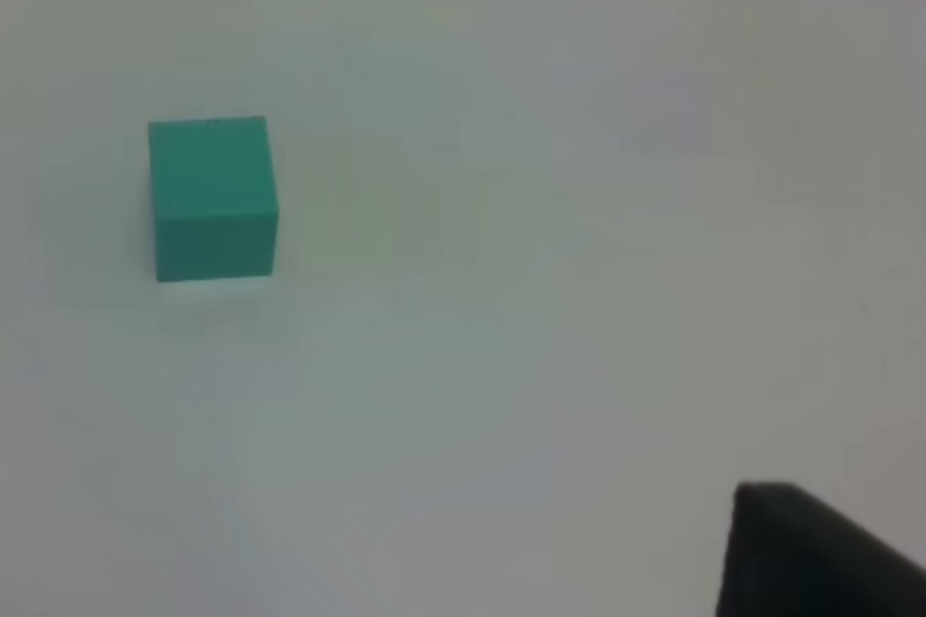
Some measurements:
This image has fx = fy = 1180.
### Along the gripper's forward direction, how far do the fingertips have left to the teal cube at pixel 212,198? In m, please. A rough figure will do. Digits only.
0.25

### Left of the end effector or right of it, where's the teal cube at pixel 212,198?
left

